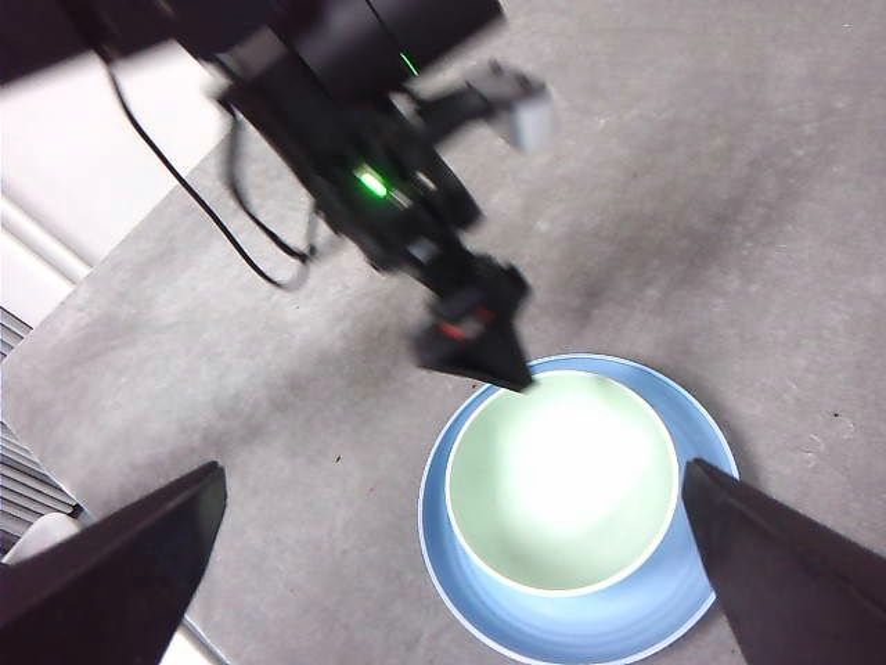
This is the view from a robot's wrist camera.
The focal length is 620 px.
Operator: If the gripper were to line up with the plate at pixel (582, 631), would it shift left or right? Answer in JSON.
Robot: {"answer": "right"}
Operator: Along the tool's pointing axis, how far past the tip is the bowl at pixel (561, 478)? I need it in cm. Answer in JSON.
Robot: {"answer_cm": 24.4}
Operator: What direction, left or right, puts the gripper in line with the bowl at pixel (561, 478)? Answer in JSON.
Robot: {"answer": "right"}
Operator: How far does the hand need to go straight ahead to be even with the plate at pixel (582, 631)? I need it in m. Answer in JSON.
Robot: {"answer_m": 0.168}
